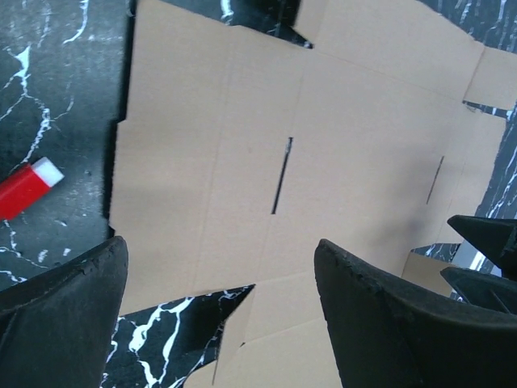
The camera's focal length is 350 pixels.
Left or right of the gripper: the red-and-white marker pen seen at <27, 185>? Answer in a sentence.
Aligning the TCP with the red-and-white marker pen seen at <27, 185> requires a shift to the left.
How much do the fingers need to go left or right to get in line with the cardboard seen at <239, 94> in cm? Answer in a sentence.
Relative to the jaws, the side-to-side position of the cardboard seen at <239, 94> is 1.1 cm right.
fingertips to the cardboard seen at <239, 94>, forward component along the tool axis only in cm? Answer in a sentence.
The remaining forward travel before the fingers are even with the cardboard seen at <239, 94> is 10.4 cm.
Depth to the red-and-white marker pen seen at <27, 185>, please. Measure in cm. Answer in a sentence.
Relative to the camera, the red-and-white marker pen seen at <27, 185> sits at a depth of 15.5 cm.
